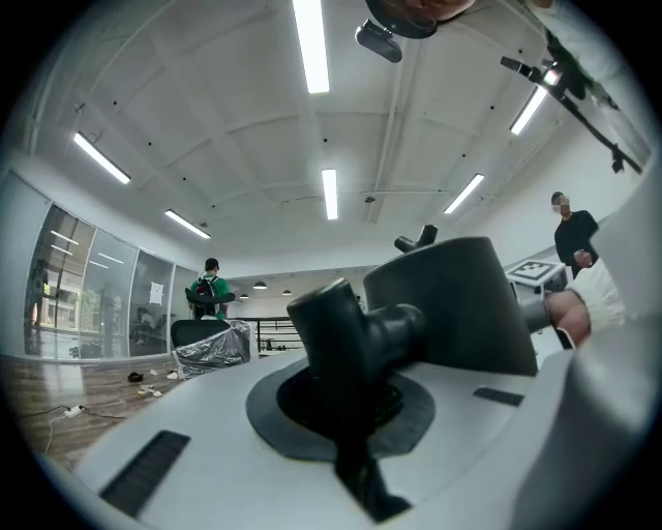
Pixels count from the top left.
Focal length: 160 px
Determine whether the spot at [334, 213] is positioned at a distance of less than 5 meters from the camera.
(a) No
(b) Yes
(b) Yes
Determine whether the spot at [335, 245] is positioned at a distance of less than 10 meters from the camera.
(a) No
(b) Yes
(b) Yes
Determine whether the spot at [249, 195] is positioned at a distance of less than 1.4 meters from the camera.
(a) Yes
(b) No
(b) No
